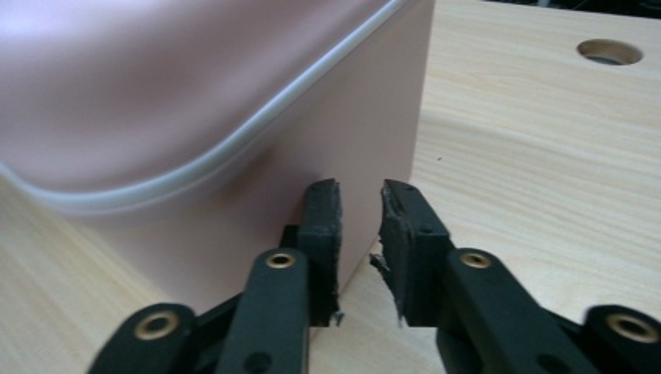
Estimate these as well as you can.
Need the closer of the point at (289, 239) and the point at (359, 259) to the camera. the point at (289, 239)
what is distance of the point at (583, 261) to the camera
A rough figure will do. about 175 mm
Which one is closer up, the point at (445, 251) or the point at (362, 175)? the point at (445, 251)
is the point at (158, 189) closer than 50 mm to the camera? no
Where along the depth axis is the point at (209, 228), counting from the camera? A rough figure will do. about 80 mm
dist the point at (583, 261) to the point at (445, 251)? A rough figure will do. about 147 mm
